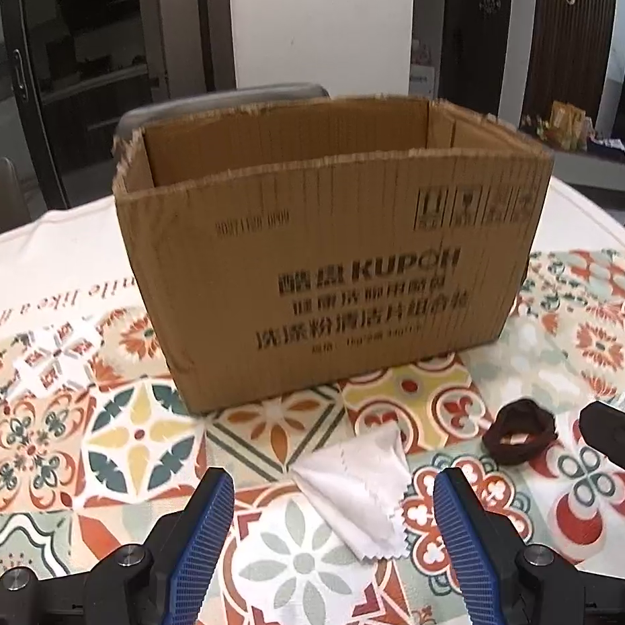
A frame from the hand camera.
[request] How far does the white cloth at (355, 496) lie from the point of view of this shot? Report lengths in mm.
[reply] approx. 198 mm
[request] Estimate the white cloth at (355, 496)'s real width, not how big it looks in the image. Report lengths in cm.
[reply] approx. 5.0 cm
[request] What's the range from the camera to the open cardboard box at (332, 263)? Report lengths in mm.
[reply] approx. 199 mm
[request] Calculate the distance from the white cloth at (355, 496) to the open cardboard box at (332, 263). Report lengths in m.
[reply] approx. 0.116 m
